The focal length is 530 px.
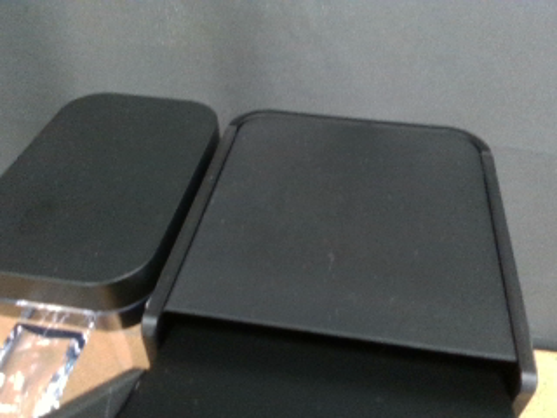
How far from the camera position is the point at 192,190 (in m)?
0.216

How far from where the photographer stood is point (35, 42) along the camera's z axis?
39.9 cm

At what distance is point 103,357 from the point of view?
7.88 inches

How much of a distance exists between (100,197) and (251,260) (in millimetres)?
68

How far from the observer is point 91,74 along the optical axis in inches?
16.13

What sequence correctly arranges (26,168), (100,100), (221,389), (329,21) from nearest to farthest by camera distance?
(221,389) < (26,168) < (100,100) < (329,21)

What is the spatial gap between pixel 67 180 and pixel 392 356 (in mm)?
144

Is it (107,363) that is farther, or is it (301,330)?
(107,363)

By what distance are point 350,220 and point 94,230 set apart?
9.4 cm

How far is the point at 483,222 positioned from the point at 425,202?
0.022 m

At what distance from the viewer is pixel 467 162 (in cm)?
22.8

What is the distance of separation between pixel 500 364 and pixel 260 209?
9.8 centimetres

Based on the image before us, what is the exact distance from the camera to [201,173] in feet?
0.738

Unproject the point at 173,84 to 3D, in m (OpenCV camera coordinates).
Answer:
(-0.088, -0.096, 0.413)

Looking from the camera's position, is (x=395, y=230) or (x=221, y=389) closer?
(x=221, y=389)

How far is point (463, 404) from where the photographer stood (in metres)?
0.145

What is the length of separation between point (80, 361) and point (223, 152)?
100 mm

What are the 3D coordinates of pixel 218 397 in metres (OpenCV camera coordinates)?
(-0.019, 0.052, 0.147)

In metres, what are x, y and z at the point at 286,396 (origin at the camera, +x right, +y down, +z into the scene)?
(0.000, 0.052, 0.147)

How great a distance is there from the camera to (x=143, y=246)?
18.9cm

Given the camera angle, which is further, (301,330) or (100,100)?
(100,100)

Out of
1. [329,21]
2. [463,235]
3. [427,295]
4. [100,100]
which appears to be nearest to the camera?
[427,295]

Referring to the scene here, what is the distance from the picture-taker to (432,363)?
0.157 meters
